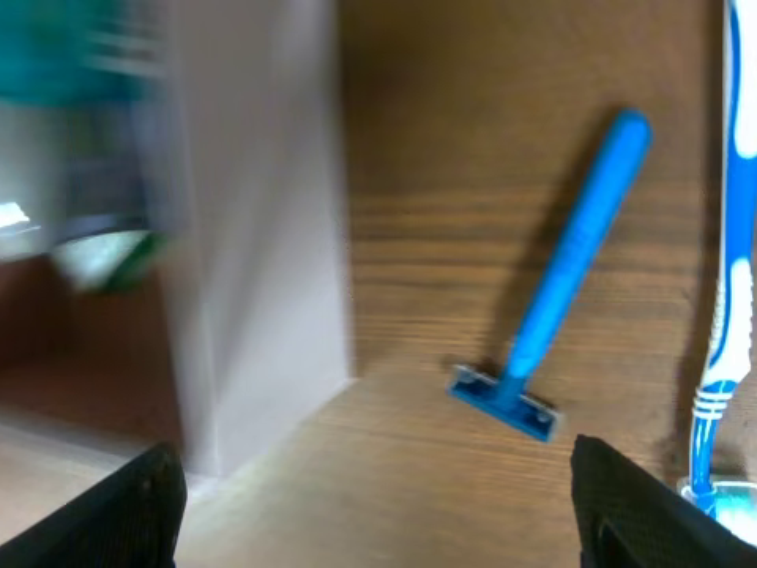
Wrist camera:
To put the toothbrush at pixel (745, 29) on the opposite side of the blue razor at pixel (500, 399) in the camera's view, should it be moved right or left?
Left.

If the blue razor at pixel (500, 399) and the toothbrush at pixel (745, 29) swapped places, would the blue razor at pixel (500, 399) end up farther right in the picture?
Yes.

